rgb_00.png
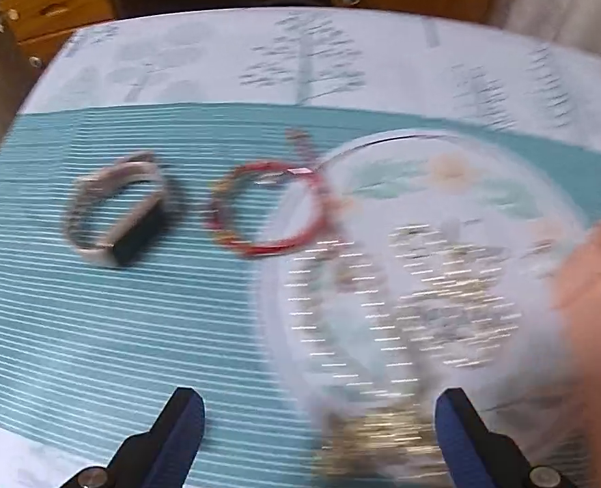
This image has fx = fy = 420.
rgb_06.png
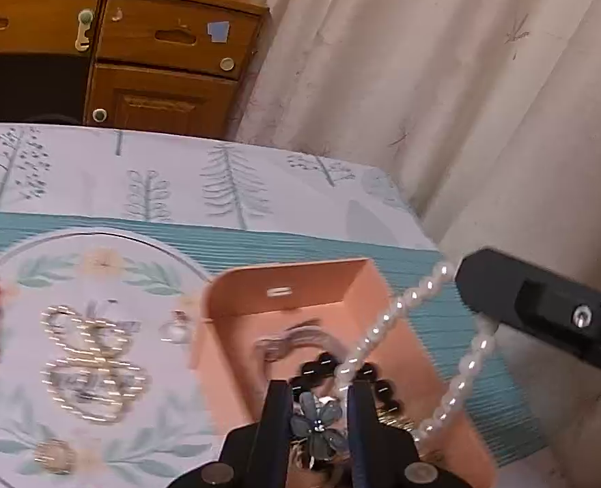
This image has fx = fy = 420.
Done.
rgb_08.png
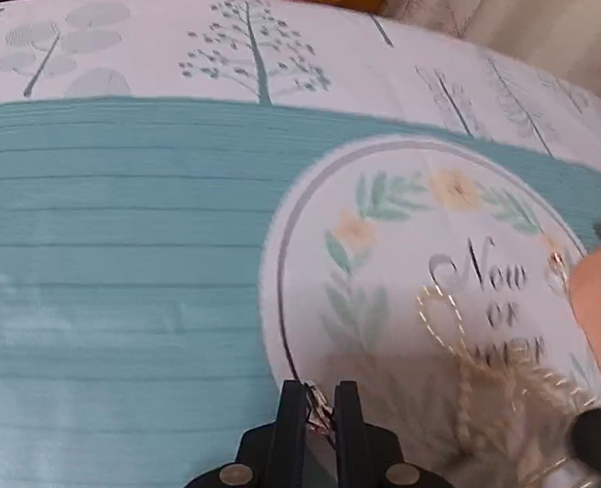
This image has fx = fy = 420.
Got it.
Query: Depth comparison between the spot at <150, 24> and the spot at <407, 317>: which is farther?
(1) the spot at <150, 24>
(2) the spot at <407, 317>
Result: (1)
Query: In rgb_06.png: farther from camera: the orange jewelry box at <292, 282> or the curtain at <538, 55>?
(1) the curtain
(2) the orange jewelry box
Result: (1)
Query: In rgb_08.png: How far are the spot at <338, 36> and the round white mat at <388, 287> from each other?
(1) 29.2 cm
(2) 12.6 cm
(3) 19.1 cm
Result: (3)
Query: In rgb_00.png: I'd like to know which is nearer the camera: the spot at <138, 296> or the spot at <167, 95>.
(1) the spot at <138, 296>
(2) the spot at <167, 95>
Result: (1)
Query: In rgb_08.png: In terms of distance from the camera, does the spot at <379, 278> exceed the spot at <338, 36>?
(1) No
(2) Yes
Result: (1)
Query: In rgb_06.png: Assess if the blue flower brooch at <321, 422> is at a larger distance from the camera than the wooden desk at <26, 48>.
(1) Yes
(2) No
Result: (2)
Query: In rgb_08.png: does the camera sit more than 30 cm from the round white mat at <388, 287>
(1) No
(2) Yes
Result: (1)
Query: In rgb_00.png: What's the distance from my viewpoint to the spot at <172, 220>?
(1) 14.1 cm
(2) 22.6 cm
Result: (2)
